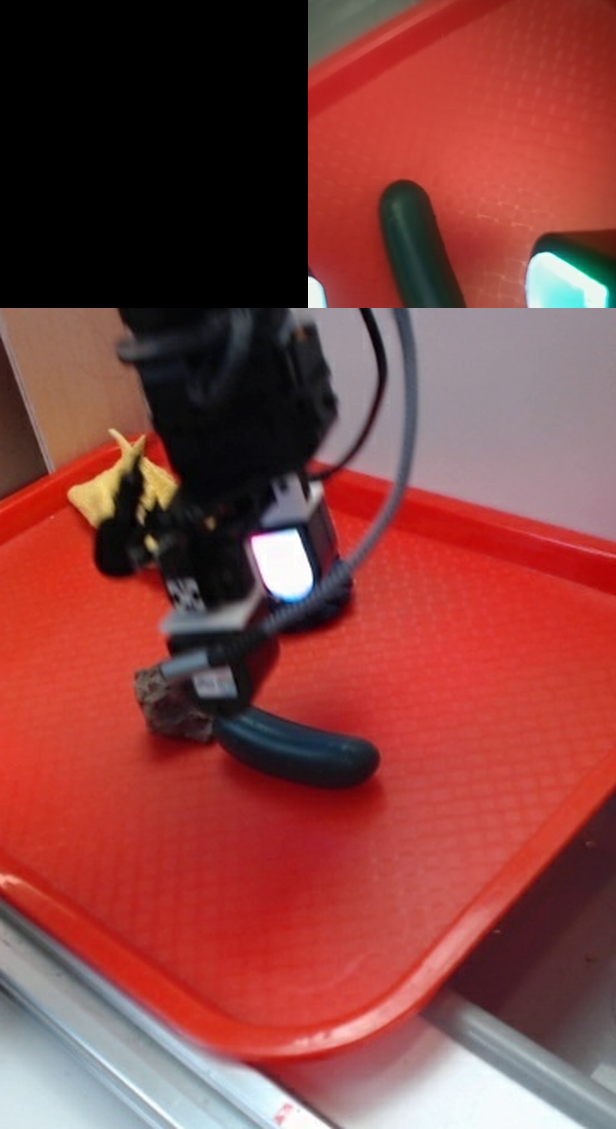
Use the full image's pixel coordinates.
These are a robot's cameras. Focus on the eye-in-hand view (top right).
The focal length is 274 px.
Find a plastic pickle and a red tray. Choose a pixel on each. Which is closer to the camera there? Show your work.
Plastic pickle: at (421, 264), depth ≈ 10.8 cm
Red tray: at (547, 101), depth ≈ 13.6 cm
Depths: 10.8 < 13.6
Closer: plastic pickle
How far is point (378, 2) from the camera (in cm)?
22.7
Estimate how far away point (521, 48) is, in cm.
14.2
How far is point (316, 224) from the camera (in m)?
0.136
